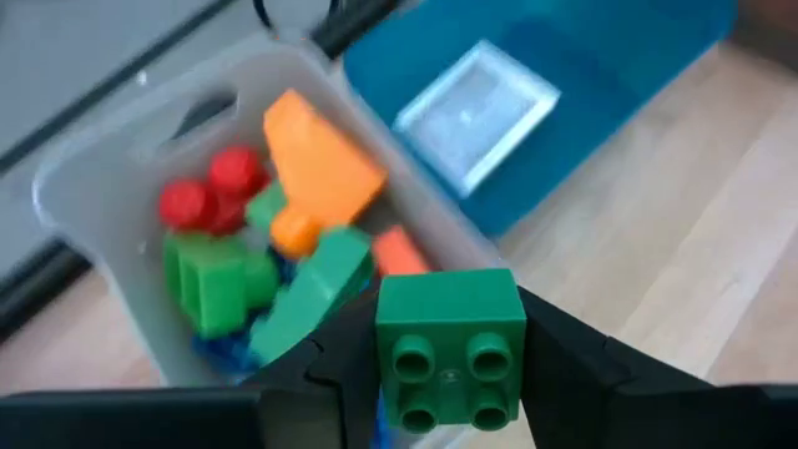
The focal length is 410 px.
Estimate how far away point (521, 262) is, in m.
0.236
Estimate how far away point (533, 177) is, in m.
0.253
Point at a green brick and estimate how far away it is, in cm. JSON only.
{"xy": [450, 313], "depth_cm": 8.5}
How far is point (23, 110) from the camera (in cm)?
132.0
